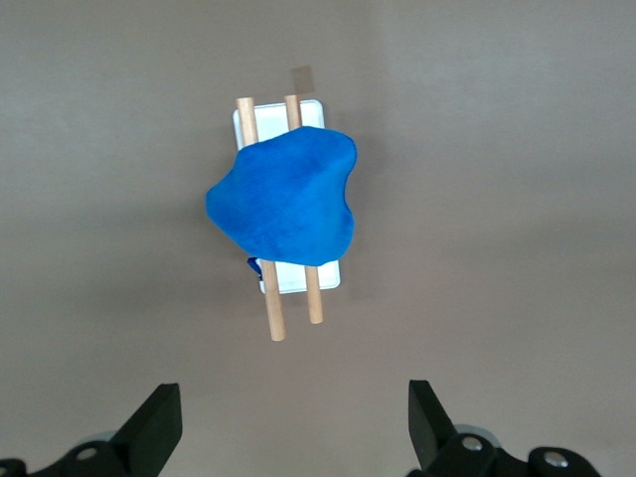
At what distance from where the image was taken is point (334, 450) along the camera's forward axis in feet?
1.949

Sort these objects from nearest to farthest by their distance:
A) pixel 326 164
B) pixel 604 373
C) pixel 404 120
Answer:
1. pixel 326 164
2. pixel 404 120
3. pixel 604 373

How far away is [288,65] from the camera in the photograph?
1.478 feet

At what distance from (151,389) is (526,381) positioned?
21.77 inches

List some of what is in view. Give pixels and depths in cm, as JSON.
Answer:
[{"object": "rack", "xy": [275, 316], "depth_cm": 39.3}]

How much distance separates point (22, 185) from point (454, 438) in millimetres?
567

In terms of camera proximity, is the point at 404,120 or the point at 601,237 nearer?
the point at 404,120

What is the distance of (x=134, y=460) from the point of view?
0.115 metres

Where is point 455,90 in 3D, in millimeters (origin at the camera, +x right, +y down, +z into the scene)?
(162, -183, 462)

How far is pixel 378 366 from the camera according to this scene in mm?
557

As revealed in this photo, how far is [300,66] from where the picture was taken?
0.451 metres

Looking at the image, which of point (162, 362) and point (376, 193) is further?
point (162, 362)

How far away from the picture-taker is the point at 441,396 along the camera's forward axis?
573 millimetres

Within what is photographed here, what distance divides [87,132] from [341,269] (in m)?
0.358

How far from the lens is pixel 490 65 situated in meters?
0.456

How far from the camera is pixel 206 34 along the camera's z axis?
44.0 centimetres

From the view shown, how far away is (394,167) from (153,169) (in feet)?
0.985

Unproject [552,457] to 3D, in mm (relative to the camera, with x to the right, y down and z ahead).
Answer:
(57, 53, 95)
